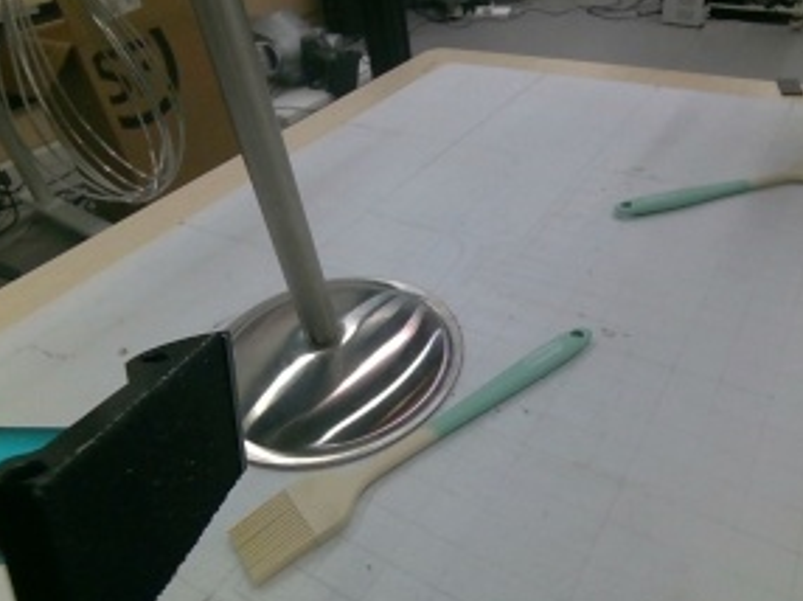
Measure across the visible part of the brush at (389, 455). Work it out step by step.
Actual size ~ 19.6 cm
Endpoints: (242, 557), (576, 328)
Size in the image = sqrt((576 - 242)**2 + (557 - 328)**2) = 405 px
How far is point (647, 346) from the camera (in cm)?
33.0
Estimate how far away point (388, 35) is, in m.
1.43
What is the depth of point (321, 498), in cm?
26.4
